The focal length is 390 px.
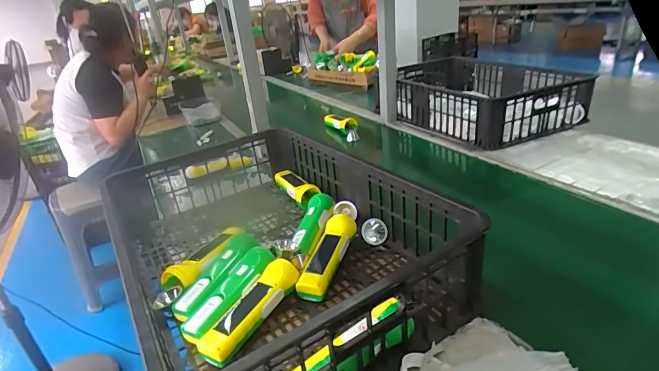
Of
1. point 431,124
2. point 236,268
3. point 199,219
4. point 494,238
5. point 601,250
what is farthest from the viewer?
point 431,124

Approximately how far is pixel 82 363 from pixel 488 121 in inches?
63.95

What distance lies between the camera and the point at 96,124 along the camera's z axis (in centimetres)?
152.5

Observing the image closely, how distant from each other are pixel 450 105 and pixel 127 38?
4.121ft

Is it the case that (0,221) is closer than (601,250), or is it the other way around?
(601,250)

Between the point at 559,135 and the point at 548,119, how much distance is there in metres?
0.054

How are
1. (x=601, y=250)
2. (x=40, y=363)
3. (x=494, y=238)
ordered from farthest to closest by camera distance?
(x=40, y=363) > (x=494, y=238) > (x=601, y=250)

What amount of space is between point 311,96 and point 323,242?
1.432m

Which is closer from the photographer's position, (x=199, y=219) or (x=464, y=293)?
(x=464, y=293)

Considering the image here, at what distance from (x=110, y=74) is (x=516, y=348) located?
1.699 m

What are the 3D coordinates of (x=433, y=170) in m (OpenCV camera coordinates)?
(0.330, -0.048, 1.238)

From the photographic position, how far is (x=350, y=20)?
7.448 feet

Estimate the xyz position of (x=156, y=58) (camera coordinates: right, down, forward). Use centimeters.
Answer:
(-115.5, -84.6, 260.9)

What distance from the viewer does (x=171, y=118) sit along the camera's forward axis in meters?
1.655

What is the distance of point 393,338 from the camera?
46.0cm

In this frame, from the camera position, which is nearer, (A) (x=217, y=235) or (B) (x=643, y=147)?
(A) (x=217, y=235)

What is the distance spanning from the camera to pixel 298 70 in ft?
8.081

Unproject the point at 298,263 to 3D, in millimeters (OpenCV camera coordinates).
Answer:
(-48, 121, 607)

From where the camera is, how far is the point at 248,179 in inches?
39.50

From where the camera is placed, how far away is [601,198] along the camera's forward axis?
0.759 meters

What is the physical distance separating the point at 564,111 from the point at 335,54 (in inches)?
46.55

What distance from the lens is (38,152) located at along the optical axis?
2.002 m

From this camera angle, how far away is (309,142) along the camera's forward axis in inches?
32.37
